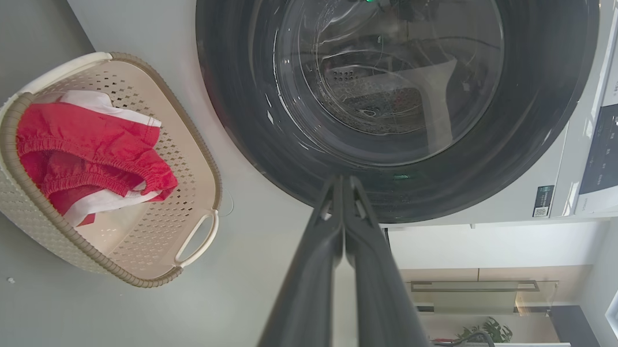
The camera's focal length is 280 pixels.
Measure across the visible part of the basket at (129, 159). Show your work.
Actual size ≈ 22.8 cm
Endpoints: (30, 235), (187, 116)
Apparent size = √((187 - 30)² + (235 - 116)²) = 197 px
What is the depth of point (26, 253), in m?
0.328
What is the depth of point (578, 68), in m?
0.268
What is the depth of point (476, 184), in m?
0.349
